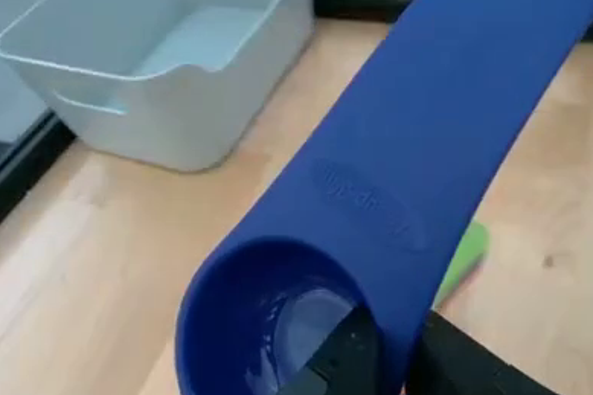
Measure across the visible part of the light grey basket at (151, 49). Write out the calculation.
True span ≈ 16.7 cm
Edges: (14, 68), (287, 68)
Span in pixels = 287 - 14 = 273 px
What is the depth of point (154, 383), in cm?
24.5
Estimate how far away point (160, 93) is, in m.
0.27
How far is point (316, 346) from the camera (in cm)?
11.6
